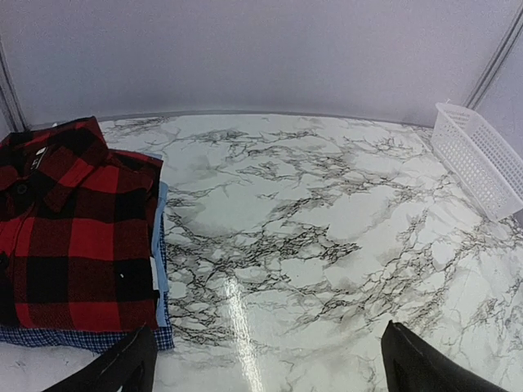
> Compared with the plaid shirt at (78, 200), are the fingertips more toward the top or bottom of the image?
The fingertips are nearer the bottom of the image than the plaid shirt at (78, 200).
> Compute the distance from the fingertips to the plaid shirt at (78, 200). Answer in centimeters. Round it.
21 centimeters, roughly.
